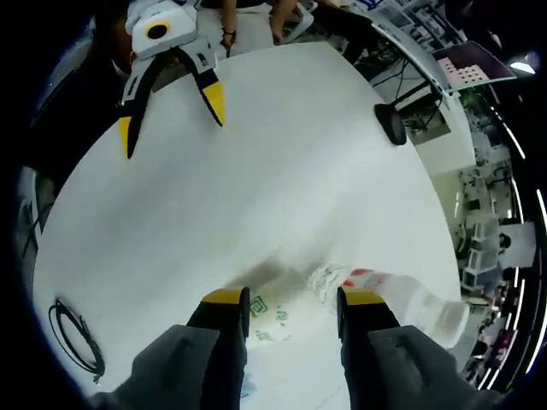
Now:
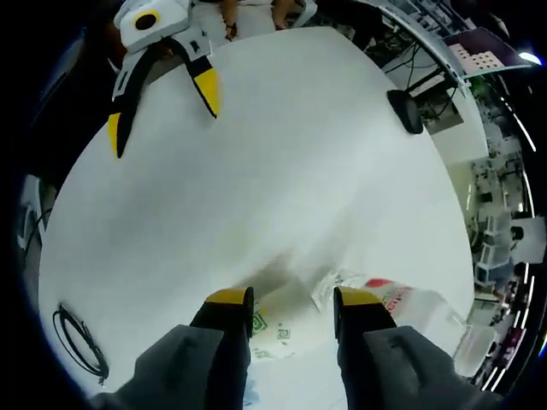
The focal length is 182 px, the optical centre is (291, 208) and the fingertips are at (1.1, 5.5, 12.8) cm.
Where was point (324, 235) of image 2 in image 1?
[314, 234]
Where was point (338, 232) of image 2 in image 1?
[328, 232]
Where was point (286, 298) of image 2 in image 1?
[283, 285]
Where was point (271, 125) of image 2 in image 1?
[269, 135]
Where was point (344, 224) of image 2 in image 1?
[334, 225]
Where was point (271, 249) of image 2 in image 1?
[264, 247]
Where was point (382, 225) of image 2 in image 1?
[367, 227]
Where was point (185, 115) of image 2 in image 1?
[190, 122]
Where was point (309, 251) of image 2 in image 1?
[301, 248]
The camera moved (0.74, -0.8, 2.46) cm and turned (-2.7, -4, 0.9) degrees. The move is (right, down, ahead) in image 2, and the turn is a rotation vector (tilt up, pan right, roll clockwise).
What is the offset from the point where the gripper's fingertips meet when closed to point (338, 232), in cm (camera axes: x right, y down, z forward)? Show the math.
In image 1: (328, 232)
Lens distortion: small
Without the rotation = (328, 232) rotated by (2.7, 4, -0.9) degrees = (342, 223)
Parallax in y = 223 - 232 = -9 px, too small to triangulate
Depth by eye ~ 20.9 cm
Right of the camera ~ 5.6 cm
Down from the camera ~ 2.9 cm
From the fingertips = (right, down, depth) - fingertips = (5.6, 2.9, 20.9) - (1.1, 5.5, 12.8) = (4.5, -2.6, 8.1) cm
Is that point where the fingertips would close? no
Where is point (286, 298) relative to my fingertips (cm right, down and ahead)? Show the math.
In image 1: (283, 285)
Lens distortion: too large to triangulate
Depth by eye ~ 13.0 cm
Right of the camera ~ -0.4 cm
Down from the camera ~ 7.1 cm
From the fingertips = (right, down, depth) - fingertips = (-0.4, 7.1, 13.0) - (1.1, 5.5, 12.8) = (-1.5, 1.6, 0.2) cm
Is that point where the fingertips would close? maybe
